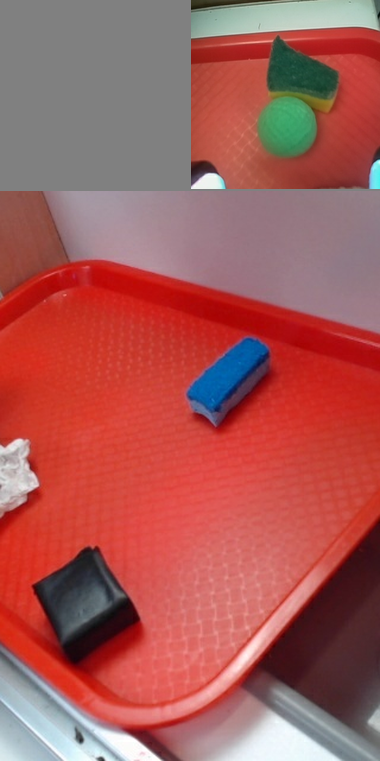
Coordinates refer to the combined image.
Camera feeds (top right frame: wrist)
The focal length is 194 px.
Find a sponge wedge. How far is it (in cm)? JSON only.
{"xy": [303, 76], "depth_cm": 13.6}
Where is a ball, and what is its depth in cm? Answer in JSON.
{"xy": [287, 127], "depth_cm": 12.3}
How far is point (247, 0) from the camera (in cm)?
19.2
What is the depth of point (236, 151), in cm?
15.7
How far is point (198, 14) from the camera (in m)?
0.19
